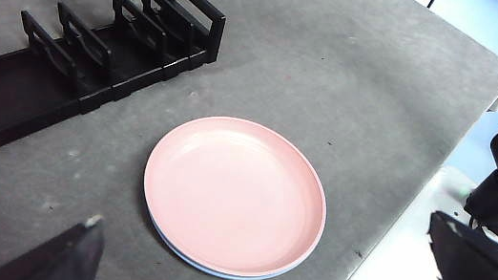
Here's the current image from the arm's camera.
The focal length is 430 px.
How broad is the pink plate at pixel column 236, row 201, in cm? 19.9
